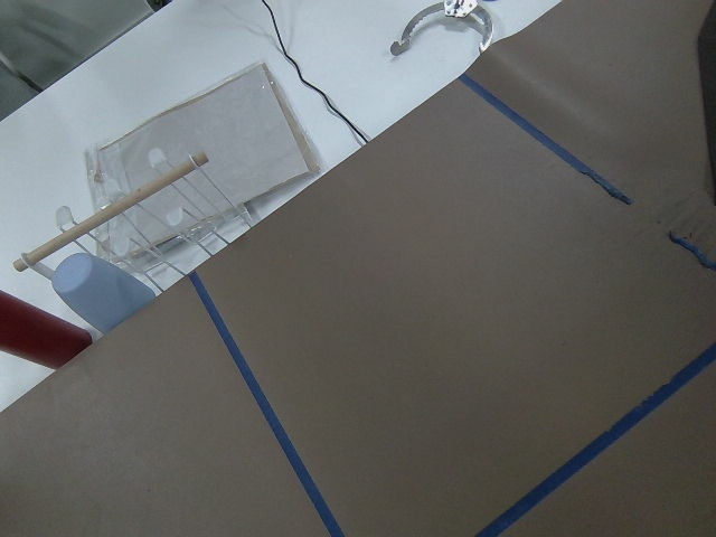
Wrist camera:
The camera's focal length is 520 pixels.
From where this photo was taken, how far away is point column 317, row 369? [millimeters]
520 millimeters
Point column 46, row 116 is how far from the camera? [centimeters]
99.4 centimeters
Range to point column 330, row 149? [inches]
30.6 inches
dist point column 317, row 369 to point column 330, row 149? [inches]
15.0 inches
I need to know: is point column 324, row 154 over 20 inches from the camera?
yep
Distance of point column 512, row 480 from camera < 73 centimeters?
yep
